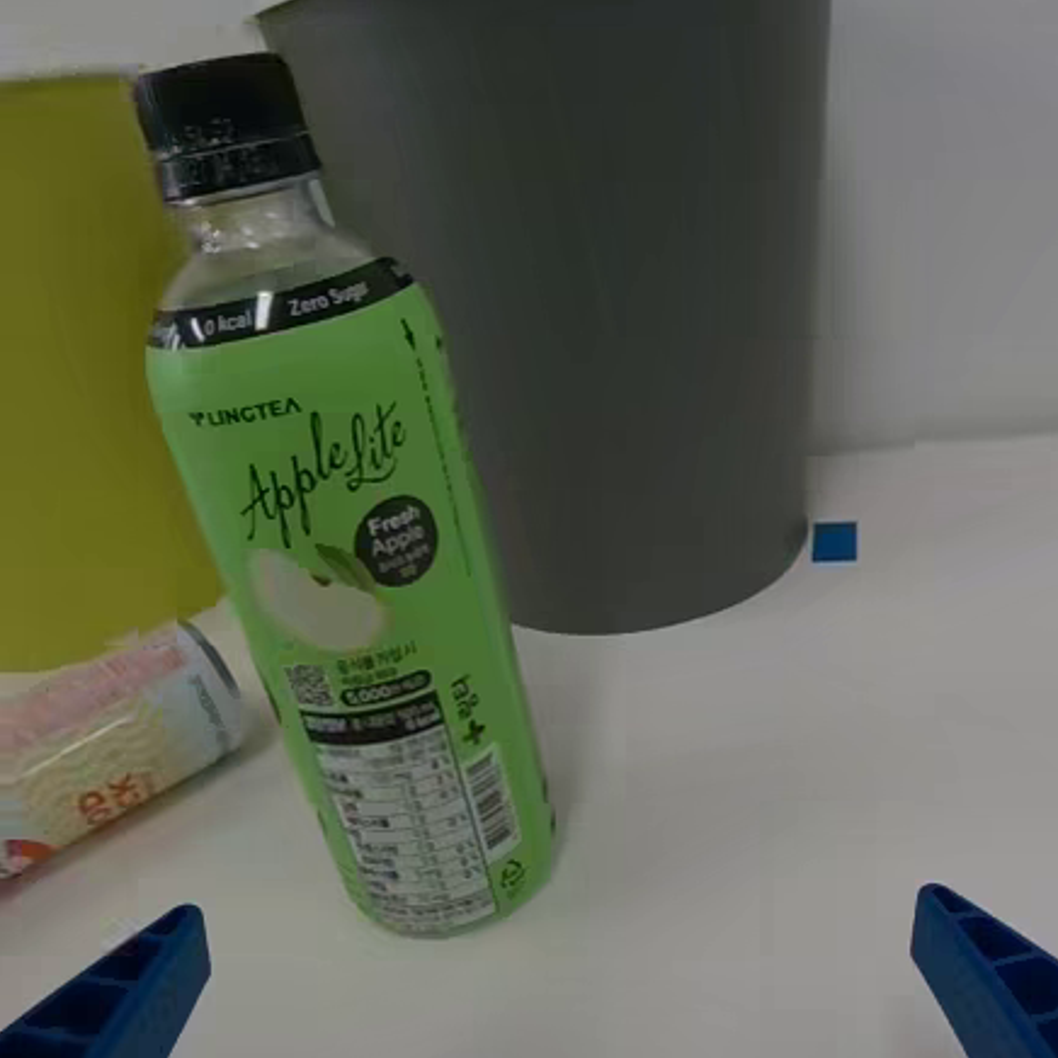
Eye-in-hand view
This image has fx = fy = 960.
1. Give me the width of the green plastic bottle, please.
58 mm, roughly.
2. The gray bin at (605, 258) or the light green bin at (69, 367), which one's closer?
It's the gray bin.
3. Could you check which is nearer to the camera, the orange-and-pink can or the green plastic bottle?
The green plastic bottle is the nearer one.
